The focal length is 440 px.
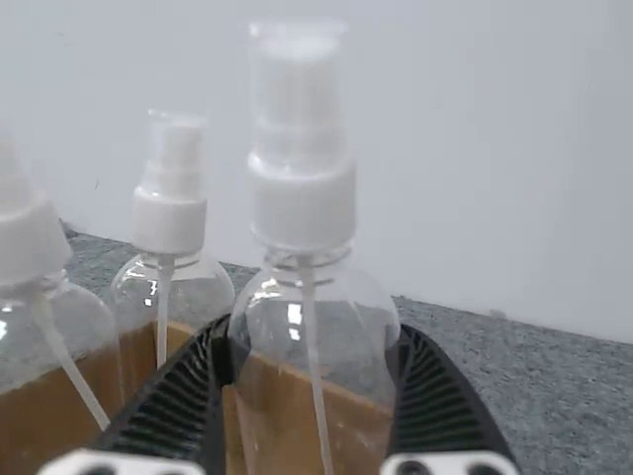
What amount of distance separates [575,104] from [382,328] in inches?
10.22

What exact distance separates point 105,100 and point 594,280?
41.9 centimetres

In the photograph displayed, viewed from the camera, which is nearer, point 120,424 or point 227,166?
point 120,424

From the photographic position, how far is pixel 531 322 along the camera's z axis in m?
0.344

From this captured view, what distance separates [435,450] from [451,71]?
28.1 centimetres

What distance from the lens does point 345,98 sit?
0.331 meters

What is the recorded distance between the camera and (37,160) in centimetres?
43.2

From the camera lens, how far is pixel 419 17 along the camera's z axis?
30.0 centimetres

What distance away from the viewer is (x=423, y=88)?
314 millimetres

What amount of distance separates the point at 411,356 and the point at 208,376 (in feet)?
0.158

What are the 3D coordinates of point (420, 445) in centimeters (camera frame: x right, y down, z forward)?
(1.7, 3.7, 8.1)

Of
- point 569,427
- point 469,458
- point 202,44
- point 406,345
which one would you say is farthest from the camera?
point 202,44

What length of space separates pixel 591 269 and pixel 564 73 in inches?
5.42

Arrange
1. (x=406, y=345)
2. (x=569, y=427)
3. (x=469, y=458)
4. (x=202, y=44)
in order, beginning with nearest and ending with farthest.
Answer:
(x=469, y=458)
(x=406, y=345)
(x=569, y=427)
(x=202, y=44)

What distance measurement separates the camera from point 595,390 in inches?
10.59

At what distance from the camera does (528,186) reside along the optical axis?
0.317 meters

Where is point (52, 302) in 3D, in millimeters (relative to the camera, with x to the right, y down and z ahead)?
(-74, 17, 121)

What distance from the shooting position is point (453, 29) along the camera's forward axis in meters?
0.298

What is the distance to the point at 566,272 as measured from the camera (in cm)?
32.7

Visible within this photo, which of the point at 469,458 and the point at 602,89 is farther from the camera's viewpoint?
the point at 602,89

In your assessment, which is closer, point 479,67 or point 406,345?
point 406,345

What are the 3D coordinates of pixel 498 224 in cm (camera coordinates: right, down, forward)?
(12.8, -1.0, 33.0)

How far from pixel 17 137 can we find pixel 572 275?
0.504 m
